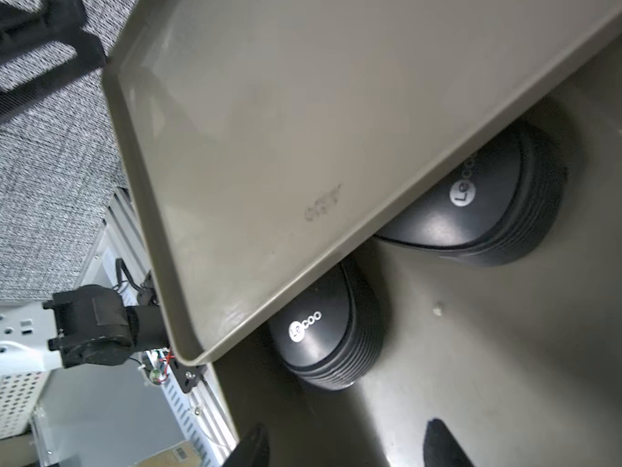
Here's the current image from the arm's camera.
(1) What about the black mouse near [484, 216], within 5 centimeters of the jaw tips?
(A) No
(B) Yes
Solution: (A) No
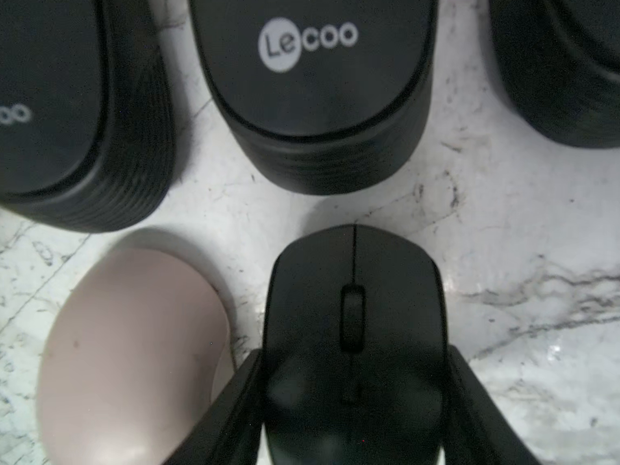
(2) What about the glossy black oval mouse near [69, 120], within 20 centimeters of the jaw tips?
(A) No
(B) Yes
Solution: (B) Yes
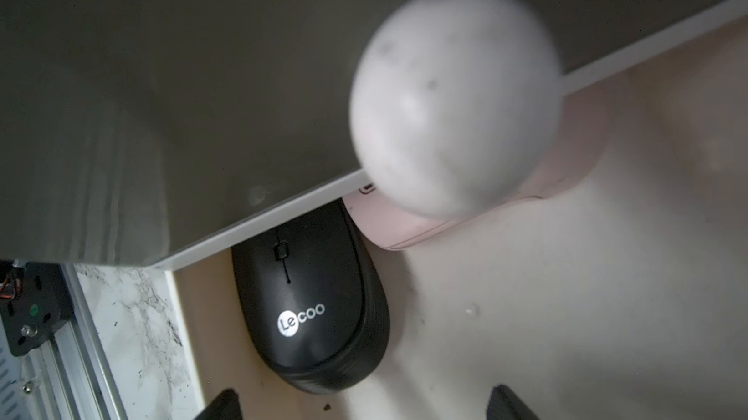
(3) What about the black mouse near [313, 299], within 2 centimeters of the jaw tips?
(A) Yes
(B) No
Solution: (B) No
